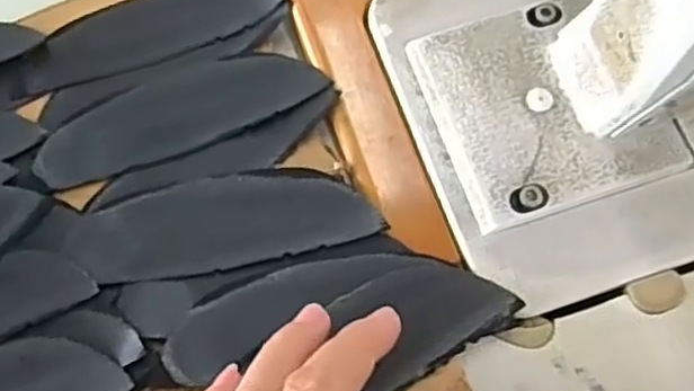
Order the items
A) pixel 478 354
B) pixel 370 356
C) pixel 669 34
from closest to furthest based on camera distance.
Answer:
pixel 370 356
pixel 669 34
pixel 478 354

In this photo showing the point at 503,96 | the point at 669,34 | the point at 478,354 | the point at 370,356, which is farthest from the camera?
the point at 503,96

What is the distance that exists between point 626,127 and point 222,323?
0.196 m

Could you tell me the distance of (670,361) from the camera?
311mm

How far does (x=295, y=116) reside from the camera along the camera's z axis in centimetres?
36.1

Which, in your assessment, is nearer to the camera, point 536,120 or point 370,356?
point 370,356

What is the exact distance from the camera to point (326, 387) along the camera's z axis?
198mm

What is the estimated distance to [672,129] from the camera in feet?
1.112

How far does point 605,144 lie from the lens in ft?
1.101

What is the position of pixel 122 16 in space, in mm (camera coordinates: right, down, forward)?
(-120, -96, 400)

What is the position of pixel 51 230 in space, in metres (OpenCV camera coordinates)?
(-0.134, 0.016, 0.340)

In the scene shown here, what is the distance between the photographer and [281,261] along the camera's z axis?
328 mm

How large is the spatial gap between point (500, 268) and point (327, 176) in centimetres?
8.9

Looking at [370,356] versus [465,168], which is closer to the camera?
[370,356]

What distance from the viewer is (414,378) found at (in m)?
0.302

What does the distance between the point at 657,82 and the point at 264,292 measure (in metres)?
0.183

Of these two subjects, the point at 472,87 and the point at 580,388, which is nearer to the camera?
the point at 580,388

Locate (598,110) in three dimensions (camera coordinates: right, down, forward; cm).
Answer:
(11.2, -3.8, 33.4)

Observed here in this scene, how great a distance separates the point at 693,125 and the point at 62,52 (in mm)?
313

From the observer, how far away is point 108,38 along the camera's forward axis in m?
0.392

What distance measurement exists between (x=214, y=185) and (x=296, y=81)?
2.56 inches

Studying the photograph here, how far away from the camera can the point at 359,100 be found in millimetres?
360

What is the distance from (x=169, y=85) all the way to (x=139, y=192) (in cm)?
6.1
